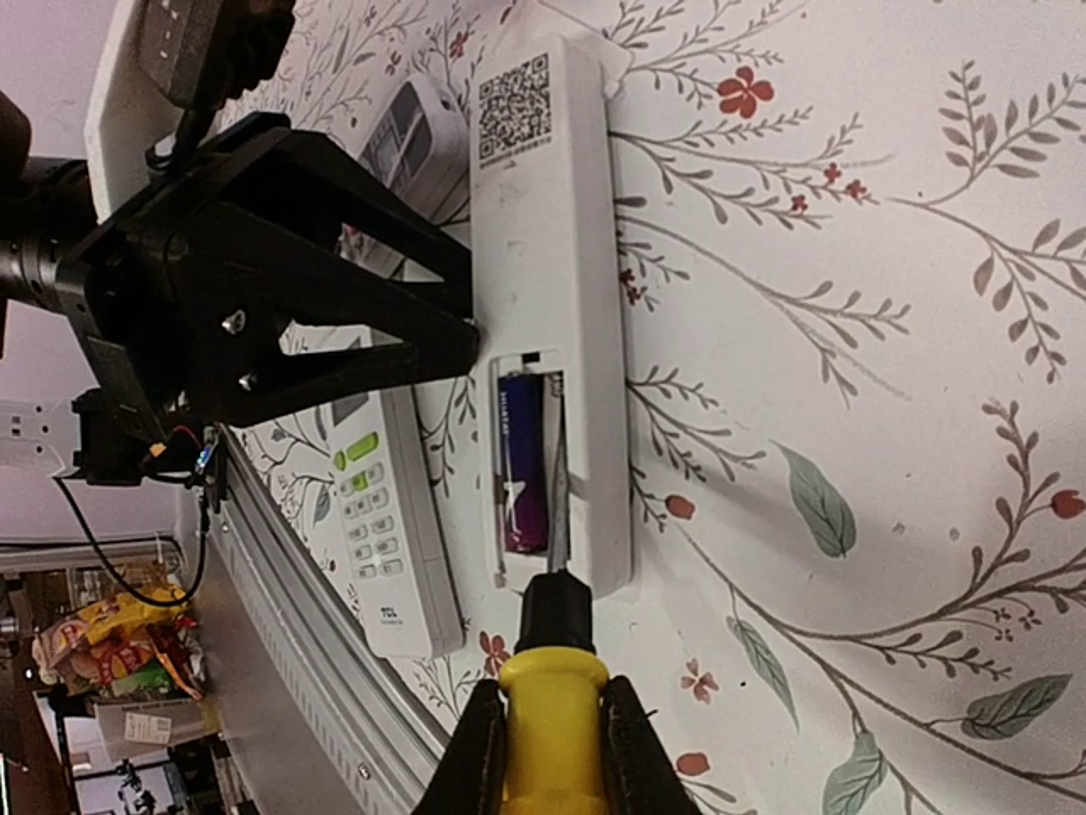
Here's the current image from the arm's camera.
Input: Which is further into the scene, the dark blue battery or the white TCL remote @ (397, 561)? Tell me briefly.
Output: The white TCL remote.
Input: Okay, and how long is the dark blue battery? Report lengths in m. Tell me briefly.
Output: Maybe 0.044 m.
